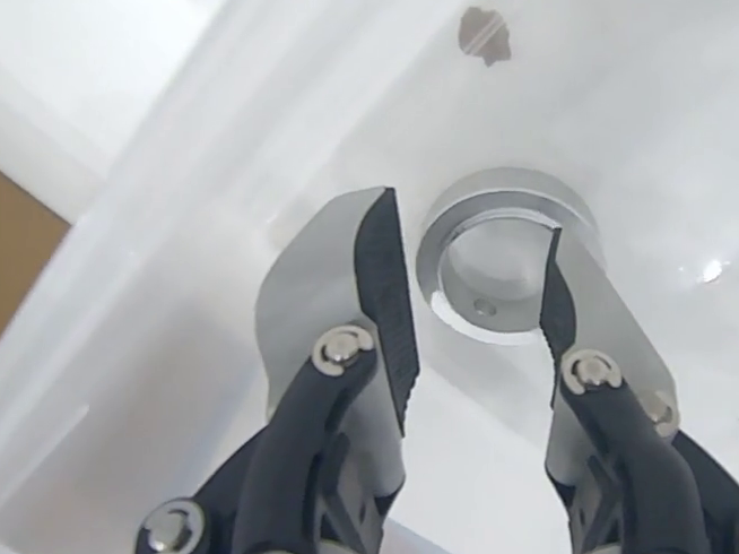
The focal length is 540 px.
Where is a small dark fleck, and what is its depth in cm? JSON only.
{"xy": [483, 33], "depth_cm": 11.8}
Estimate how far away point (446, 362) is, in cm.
16.6
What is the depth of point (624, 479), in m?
0.07
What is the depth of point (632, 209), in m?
0.14
